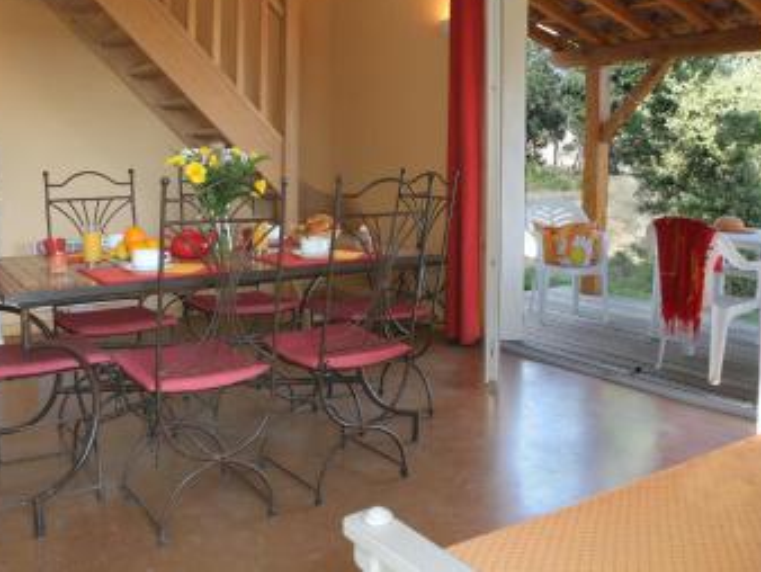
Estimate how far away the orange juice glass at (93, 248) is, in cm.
325.8
